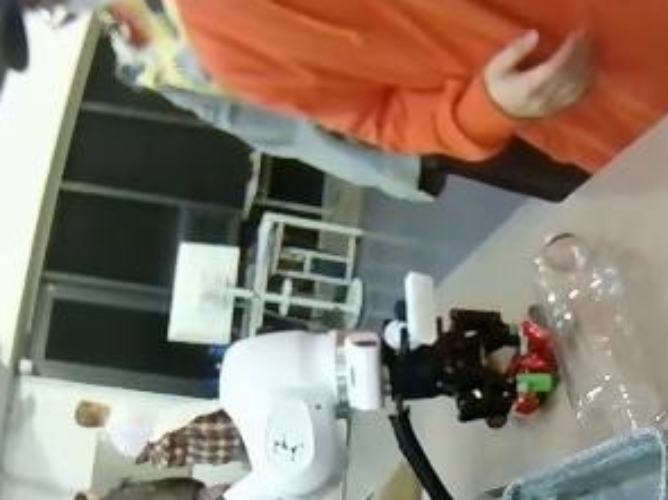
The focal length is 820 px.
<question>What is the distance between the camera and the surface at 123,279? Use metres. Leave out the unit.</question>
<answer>6.010</answer>
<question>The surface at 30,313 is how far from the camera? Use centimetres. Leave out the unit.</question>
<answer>576.2</answer>
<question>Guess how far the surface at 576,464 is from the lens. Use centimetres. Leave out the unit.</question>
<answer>63.5</answer>
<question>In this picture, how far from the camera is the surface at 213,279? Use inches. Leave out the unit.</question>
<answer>215.1</answer>
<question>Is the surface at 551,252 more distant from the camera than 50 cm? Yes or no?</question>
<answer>Yes</answer>
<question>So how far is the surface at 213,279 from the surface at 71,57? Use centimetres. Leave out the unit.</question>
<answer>209.9</answer>
